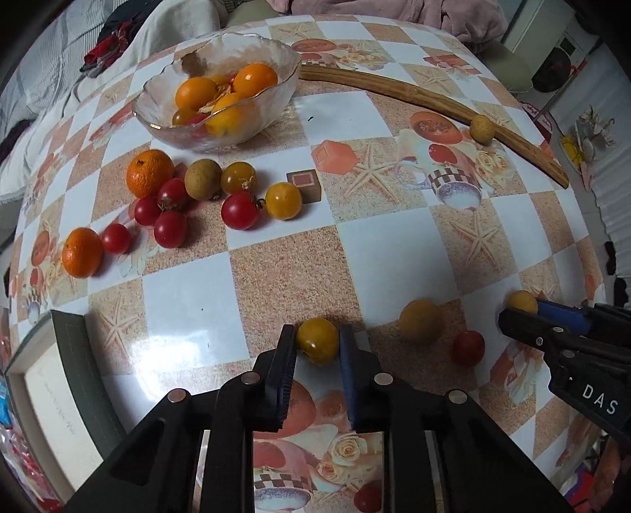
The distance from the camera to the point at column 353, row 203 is 146 mm.
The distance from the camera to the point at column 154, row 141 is 156 mm.
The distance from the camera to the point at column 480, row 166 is 160 mm.
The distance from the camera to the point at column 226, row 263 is 135 mm.
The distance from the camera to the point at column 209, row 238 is 138 mm.
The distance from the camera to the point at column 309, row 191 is 147 mm.
